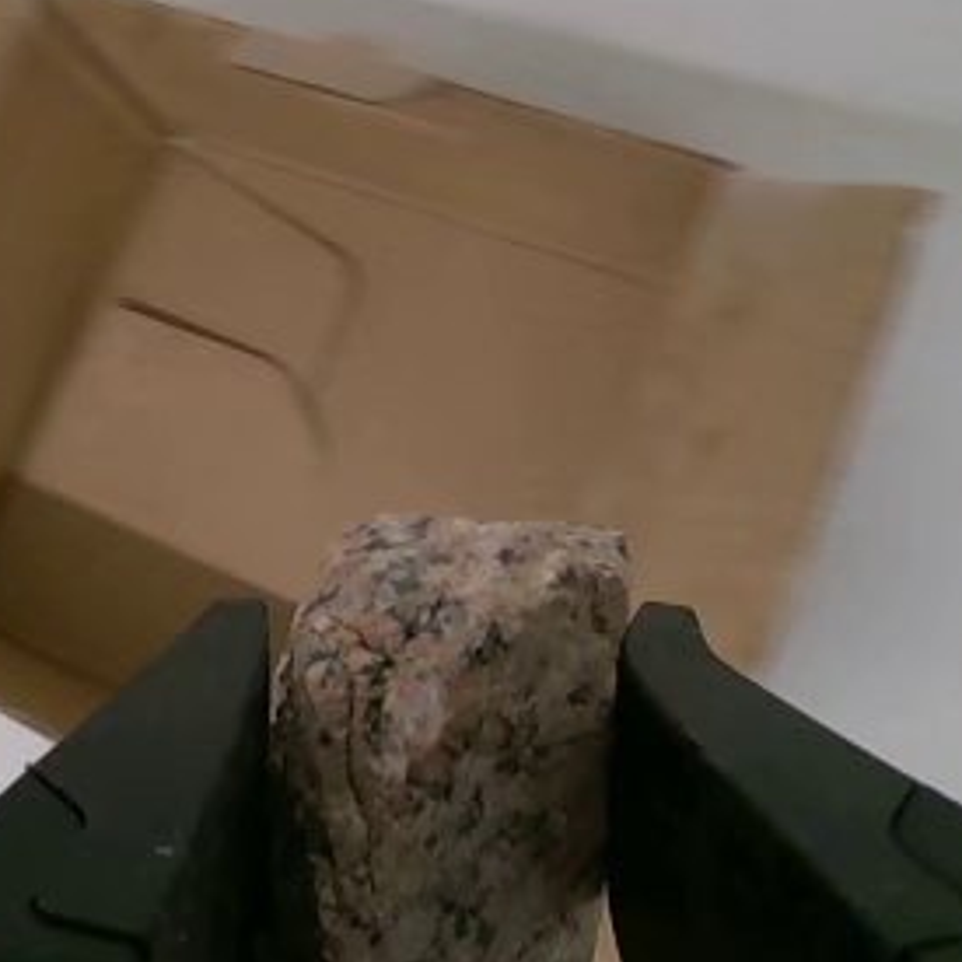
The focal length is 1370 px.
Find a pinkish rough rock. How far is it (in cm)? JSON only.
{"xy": [446, 673], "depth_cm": 9.0}
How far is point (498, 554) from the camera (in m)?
0.098
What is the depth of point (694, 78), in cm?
46.0
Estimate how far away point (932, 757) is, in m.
0.382
